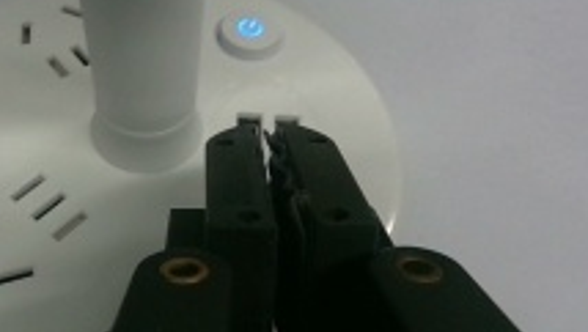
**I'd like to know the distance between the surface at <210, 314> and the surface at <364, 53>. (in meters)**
Best guess: 0.143m.

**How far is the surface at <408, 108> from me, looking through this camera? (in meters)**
The depth is 0.184m.

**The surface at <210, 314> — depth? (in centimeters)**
6.5cm from the camera.

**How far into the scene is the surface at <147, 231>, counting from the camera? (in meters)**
It's roughly 0.112m from the lens.

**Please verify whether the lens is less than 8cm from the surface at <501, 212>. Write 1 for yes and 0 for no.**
0

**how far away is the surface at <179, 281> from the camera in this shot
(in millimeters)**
It's about 69mm away.

